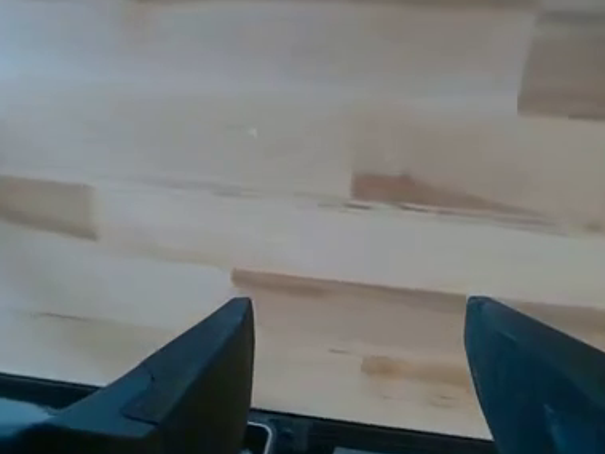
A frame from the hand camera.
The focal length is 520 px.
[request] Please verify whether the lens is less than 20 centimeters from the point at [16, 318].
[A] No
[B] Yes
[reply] [A]
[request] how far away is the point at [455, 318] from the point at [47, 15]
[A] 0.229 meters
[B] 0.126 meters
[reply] [A]
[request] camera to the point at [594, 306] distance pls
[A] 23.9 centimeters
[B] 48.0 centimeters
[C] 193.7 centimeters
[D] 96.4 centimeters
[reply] [A]
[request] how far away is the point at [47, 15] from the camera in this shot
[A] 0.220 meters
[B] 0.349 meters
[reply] [A]
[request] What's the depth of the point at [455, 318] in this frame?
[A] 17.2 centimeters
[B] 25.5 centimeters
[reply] [B]
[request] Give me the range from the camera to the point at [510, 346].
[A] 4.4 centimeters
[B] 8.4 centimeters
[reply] [B]
